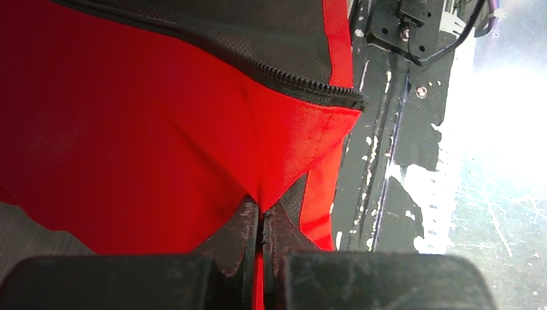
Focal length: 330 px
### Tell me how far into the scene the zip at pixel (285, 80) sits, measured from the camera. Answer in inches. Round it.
Depth: 4 inches.

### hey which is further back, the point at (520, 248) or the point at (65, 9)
The point at (520, 248) is farther.

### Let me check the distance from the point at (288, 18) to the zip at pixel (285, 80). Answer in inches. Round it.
That's roughly 8 inches.

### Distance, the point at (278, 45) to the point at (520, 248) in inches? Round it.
Best guess: 11 inches.

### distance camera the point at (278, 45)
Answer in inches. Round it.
It's about 10 inches away.

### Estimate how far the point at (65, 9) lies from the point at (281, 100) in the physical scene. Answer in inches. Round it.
It's about 8 inches.

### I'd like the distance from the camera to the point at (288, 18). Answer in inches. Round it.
Its depth is about 11 inches.

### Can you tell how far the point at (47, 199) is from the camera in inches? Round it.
Somewhere near 7 inches.

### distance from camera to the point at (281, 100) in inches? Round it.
About 4 inches from the camera.

